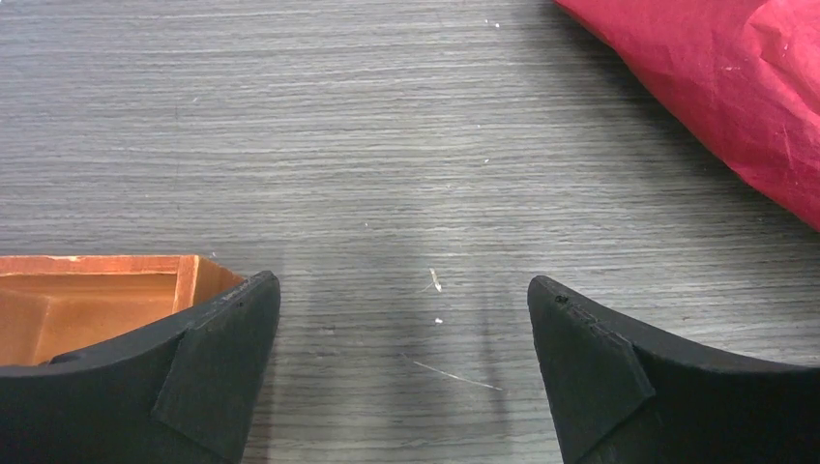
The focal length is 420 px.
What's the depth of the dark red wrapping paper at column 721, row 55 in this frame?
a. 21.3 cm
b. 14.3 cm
b.
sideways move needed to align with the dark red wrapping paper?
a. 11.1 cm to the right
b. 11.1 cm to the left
a.
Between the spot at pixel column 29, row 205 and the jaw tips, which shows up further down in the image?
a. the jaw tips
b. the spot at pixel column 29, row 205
a.
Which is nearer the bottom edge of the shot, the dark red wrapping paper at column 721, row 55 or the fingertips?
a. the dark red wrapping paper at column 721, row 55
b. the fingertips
b.
